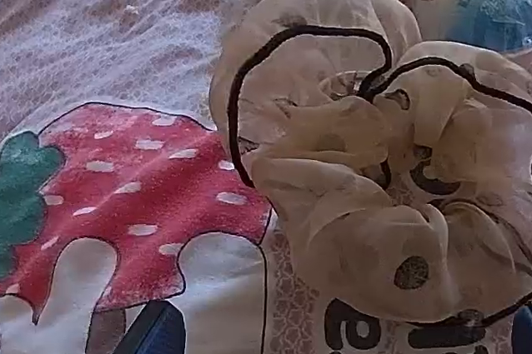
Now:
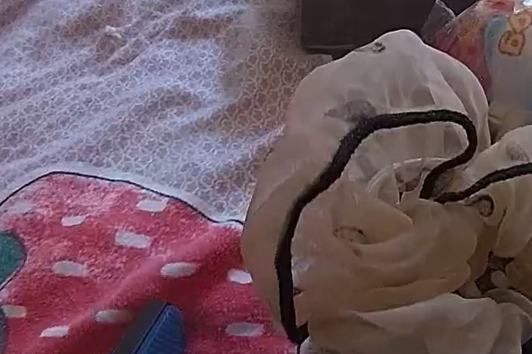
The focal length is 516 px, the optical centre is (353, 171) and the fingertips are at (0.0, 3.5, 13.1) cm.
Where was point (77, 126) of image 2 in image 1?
[105, 73]
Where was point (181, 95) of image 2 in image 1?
[187, 49]
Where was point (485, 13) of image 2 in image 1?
out of view
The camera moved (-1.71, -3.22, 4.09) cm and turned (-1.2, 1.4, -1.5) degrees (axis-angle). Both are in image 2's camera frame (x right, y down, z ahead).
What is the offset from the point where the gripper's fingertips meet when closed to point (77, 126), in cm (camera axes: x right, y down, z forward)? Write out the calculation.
Same point in image 1: (105, 73)
Lens distortion: too large to triangulate
Estimated depth ≈ 14.8 cm
Right of the camera ≈ -8.8 cm
Down from the camera ≈ -1.5 cm
Offset = (right, down, depth) - fingertips = (-8.8, -1.5, 14.8) - (0.0, 3.5, 13.1) = (-8.8, -5.0, 1.7) cm
Between the fingers? no
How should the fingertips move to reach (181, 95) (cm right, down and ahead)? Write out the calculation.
Same point in image 1: (187, 49)
Lens distortion: too large to triangulate
Estimated depth ≈ 16.1 cm
Right of the camera ≈ -5.6 cm
Down from the camera ≈ -2.5 cm
Offset = (right, down, depth) - fingertips = (-5.6, -2.5, 16.1) - (0.0, 3.5, 13.1) = (-5.6, -6.0, 3.0) cm
Between the fingers? no
